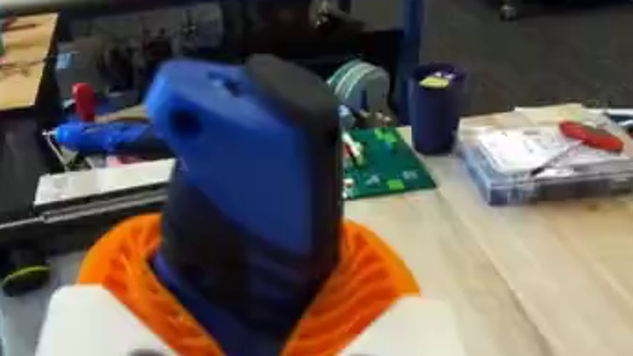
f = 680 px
[request] Compare the depth of the point at <451, 179> and the point at <143, 135>. Which is farther?
[reply] The point at <143, 135>.
[request] Quick sanity check: the point at <532, 220> more than 55 inches out from the camera? Write 1 for yes and 0 for no.
[reply] 0
[request] Tell me how far it is between the point at <143, 135> and the point at <532, 220>. No need to be exact.
[reply] About 22 inches.
[request] The point at <521, 246> from the point at <582, 85>, distance? No need to be exact.
[reply] About 86 inches.
[request] ok so the point at <449, 142> and the point at <582, 85>, which one is further away from the camera in this shot
[reply] The point at <582, 85>.
[request] What's the camera's distance to the point at <515, 189>? No need to be exact.
[reply] About 30 inches.
[request] Estimate depth: the point at <521, 246>. No need to be exact.
[reply] About 28 inches.
